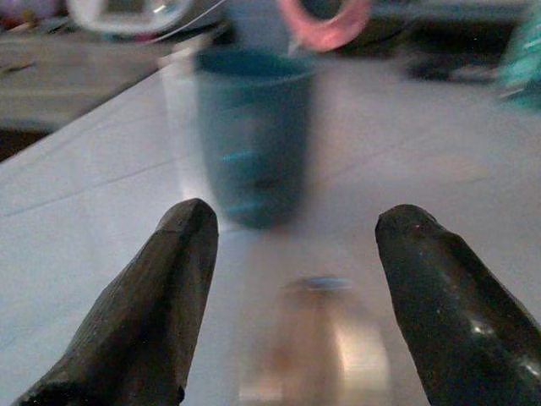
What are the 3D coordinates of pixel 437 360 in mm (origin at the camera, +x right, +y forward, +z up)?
(33, 68, -32)

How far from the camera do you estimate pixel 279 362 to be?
0.410 feet

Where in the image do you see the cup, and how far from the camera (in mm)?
(254, 134), 165 mm

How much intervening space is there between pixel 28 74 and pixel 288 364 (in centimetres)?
53.0

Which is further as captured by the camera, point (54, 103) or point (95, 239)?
point (54, 103)

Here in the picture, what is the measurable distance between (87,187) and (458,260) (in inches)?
9.14

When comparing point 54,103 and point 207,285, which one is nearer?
point 207,285

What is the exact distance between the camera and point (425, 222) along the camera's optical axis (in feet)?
0.273

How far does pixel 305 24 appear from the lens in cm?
50.7

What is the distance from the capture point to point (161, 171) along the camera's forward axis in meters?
0.250

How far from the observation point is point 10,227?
0.198m

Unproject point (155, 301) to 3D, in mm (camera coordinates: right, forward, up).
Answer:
(-20, 60, -18)

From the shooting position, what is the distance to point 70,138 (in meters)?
0.298

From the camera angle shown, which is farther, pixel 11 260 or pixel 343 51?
pixel 343 51

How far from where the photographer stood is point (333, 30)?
50.6 cm

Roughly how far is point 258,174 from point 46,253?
0.395 ft

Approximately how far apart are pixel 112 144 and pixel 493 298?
0.292 meters

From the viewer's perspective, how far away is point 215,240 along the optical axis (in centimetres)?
10.0
